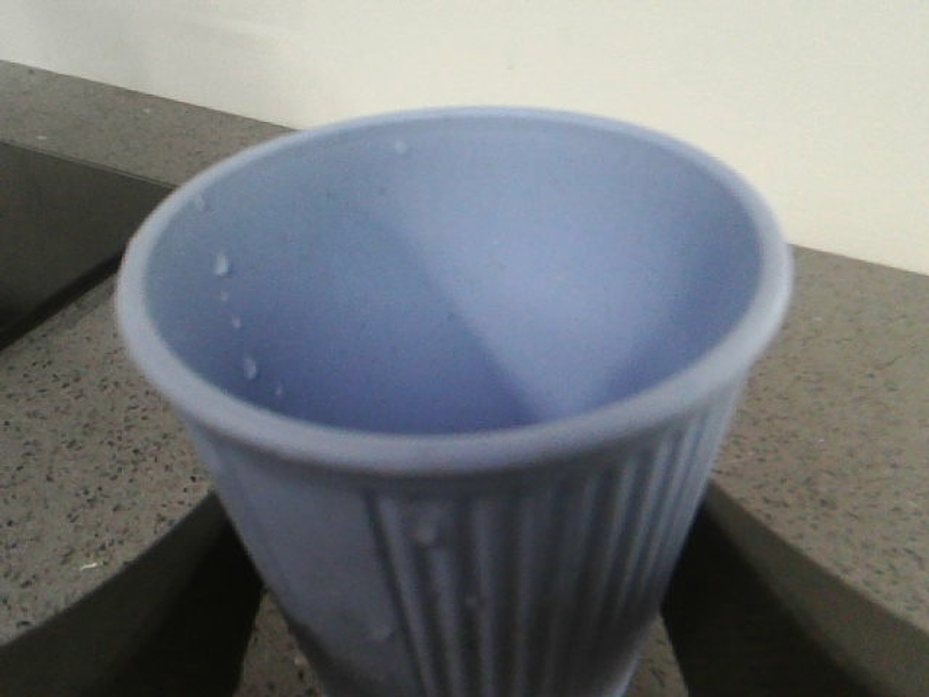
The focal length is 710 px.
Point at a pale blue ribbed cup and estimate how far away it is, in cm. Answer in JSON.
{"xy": [453, 341], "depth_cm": 13.8}
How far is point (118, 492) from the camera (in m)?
0.21
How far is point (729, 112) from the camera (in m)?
0.34
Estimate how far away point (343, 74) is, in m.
0.40
